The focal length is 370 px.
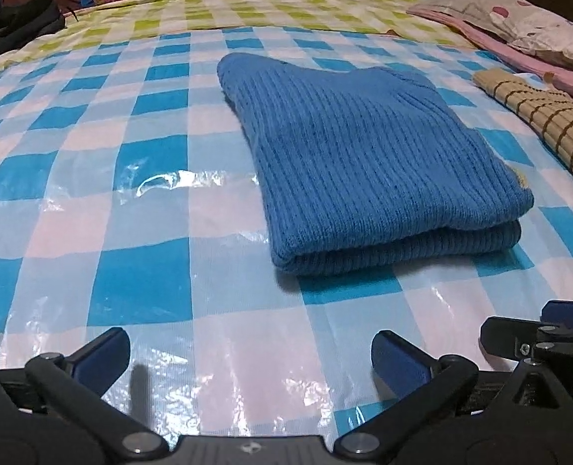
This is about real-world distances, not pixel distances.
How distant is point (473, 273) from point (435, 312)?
0.044 meters

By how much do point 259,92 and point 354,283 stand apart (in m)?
0.142

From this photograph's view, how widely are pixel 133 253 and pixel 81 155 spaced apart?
0.124m

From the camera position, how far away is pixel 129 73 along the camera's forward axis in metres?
0.419

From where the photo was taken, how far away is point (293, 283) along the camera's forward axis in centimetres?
19.2

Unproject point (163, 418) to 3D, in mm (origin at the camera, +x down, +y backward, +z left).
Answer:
(77, -134, 50)

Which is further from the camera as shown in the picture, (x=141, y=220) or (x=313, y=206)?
(x=141, y=220)

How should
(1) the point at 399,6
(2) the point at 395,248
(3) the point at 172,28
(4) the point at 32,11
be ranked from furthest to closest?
(1) the point at 399,6 → (4) the point at 32,11 → (3) the point at 172,28 → (2) the point at 395,248

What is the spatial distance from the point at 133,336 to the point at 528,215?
29.0 cm

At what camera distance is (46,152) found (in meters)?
0.263

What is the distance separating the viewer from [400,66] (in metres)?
0.491

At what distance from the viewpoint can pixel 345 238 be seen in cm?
17.8

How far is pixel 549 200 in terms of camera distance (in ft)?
0.900

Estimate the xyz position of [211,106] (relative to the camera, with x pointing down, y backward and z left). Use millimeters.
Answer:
(-119, -330, 68)

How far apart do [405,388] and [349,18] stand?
2.751 ft

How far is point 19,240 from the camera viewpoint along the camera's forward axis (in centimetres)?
19.7

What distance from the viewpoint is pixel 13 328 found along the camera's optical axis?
153 mm

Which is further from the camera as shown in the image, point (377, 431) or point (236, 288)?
point (236, 288)

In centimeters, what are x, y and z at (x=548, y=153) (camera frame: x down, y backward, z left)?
(-9.2, -34.2, -30.4)

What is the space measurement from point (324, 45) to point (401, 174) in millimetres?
442

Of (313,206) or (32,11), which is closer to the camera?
(313,206)

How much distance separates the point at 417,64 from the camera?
52.1cm

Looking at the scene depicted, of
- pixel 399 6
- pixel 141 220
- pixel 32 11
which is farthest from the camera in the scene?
pixel 399 6
